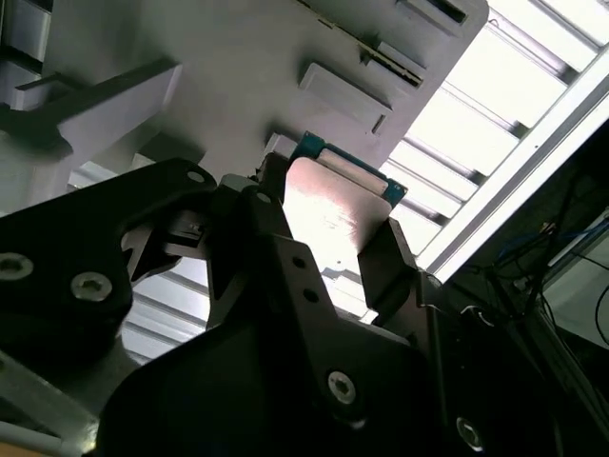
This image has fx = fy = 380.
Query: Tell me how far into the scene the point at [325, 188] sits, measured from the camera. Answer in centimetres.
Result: 13.7 cm
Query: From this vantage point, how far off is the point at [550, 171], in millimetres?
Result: 258 mm
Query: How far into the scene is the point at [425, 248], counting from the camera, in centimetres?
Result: 29.9 cm
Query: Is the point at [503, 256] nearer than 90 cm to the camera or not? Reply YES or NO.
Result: NO
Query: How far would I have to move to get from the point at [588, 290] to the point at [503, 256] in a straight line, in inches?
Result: 10.9 in
